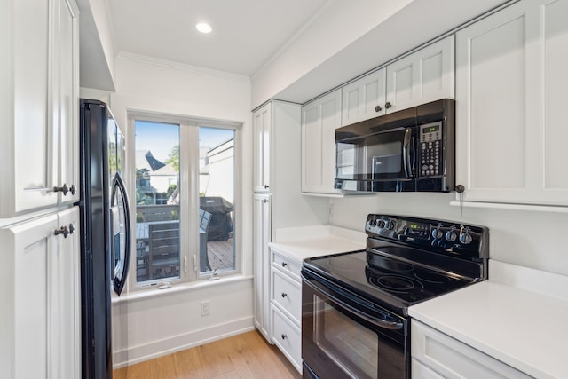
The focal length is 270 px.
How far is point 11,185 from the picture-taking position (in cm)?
59

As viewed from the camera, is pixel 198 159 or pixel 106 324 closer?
pixel 106 324

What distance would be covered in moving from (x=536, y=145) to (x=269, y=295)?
6.77 ft

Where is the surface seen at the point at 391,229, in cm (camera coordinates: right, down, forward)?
(74, 27, 184)

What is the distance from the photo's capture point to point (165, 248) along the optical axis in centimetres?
248

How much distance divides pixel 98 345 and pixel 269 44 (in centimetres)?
213

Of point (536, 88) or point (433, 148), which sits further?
point (433, 148)

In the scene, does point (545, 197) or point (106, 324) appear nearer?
point (545, 197)

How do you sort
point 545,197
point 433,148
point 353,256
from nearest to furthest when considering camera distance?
point 545,197 < point 433,148 < point 353,256

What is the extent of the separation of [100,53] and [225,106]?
1.14m

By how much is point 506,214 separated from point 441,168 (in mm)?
432

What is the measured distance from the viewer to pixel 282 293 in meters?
2.16

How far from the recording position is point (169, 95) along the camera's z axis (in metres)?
2.34

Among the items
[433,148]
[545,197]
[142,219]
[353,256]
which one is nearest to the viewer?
[545,197]

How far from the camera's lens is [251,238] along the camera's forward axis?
271 centimetres

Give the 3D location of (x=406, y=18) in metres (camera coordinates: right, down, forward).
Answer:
(0.55, -0.77, 1.21)

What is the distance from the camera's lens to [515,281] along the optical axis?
1299 millimetres

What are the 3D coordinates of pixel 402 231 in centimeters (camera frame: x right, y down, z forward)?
(78, 27, 176)

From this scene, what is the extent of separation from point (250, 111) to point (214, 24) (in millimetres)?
964

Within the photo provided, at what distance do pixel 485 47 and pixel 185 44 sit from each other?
6.25 ft

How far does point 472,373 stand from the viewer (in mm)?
903

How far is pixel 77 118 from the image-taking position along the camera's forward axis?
3.72ft

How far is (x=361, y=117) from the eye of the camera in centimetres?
183
